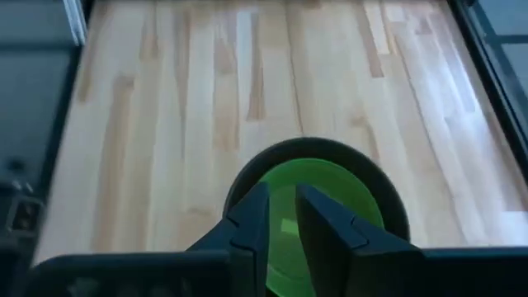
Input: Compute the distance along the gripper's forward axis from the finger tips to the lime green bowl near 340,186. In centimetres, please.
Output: 12 centimeters
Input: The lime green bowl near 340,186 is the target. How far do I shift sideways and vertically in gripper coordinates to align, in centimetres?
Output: right: 6 centimeters / down: 6 centimeters
